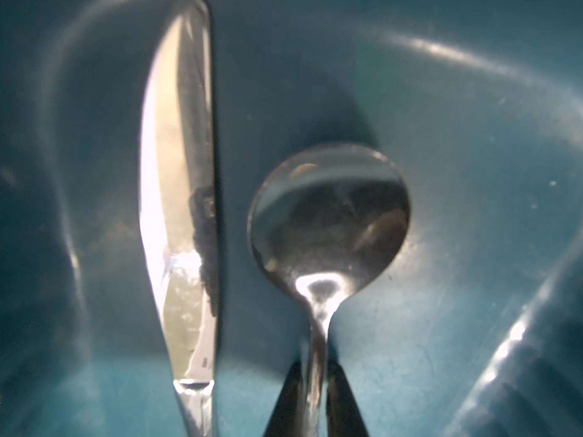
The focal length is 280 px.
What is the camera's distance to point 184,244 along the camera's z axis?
0.073 meters

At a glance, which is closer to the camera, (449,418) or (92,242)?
(92,242)

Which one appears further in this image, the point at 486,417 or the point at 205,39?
the point at 486,417

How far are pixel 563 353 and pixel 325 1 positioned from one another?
0.354 ft

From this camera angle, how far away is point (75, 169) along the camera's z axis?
0.066 metres

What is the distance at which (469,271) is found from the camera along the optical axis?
0.257 ft

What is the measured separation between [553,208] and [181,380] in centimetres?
11.8

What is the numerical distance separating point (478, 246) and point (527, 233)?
0.013 m

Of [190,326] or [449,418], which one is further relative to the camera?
[449,418]

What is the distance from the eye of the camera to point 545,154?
0.202 ft

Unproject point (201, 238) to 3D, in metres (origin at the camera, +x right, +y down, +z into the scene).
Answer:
(-0.022, 0.005, 0.072)

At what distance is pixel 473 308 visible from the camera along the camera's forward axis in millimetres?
85

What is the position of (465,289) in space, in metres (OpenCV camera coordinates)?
(0.053, 0.020, 0.081)

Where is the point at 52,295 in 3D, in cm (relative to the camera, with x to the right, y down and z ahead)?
(-5.9, 1.8, 7.8)

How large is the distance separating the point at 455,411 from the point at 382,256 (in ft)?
0.282

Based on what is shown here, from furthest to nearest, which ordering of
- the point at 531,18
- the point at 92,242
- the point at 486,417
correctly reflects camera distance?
the point at 486,417
the point at 92,242
the point at 531,18

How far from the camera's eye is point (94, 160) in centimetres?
6.6

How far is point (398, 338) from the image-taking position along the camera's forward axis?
89mm

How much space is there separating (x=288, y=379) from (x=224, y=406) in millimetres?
34

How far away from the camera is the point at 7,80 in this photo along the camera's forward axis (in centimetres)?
5.5

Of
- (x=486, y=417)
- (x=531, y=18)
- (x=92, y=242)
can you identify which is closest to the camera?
(x=531, y=18)

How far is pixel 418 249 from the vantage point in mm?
75

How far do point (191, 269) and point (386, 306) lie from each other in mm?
56
